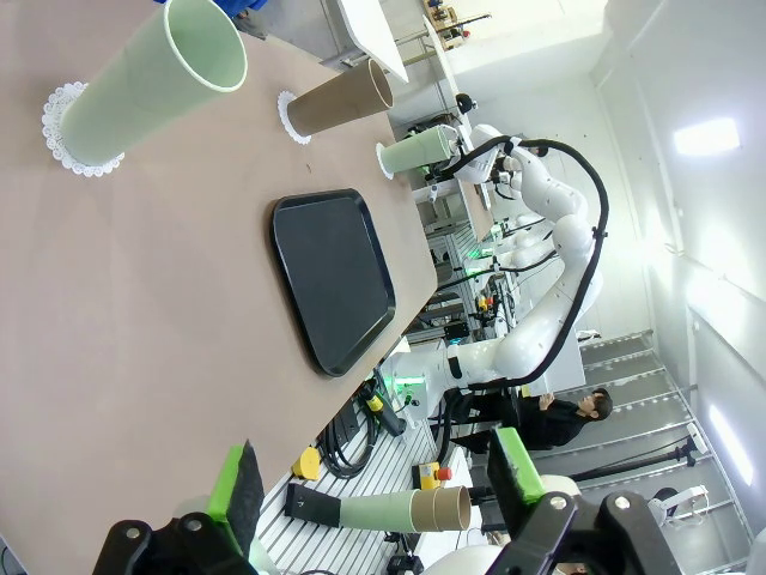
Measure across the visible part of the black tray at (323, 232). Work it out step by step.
Actual size ~ 26.3 cm
Opposite edges: (310, 195), (361, 355)
Size in the image = sqrt((361 - 310)**2 + (355 - 195)**2) = 168 px
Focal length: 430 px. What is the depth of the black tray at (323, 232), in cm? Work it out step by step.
Distance = focal length * actual size / size in the image = 430 * 26.3 / 168 = 67.3 cm
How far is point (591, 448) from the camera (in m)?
3.790
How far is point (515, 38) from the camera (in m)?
3.497
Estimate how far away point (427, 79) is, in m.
3.747
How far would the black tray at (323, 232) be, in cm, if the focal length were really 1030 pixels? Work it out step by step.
Distance = focal length * actual size / size in the image = 1030 * 26.3 / 168 = 161.2 cm
